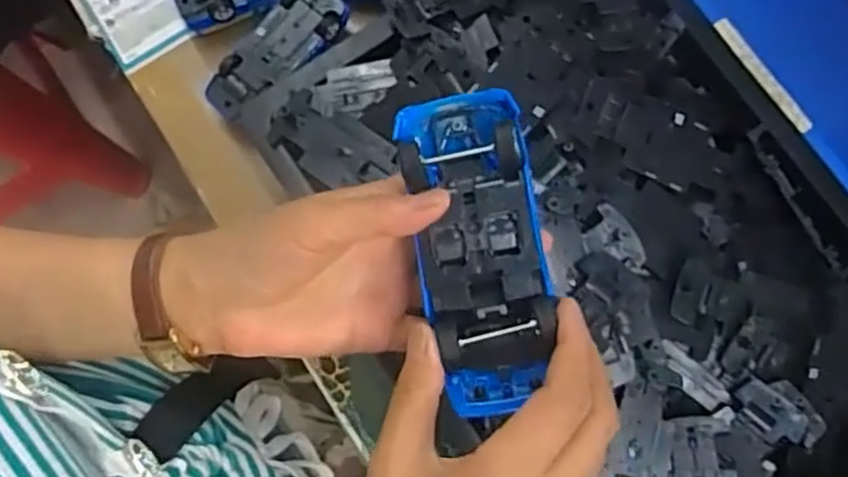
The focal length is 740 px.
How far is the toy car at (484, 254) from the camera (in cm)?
31.2
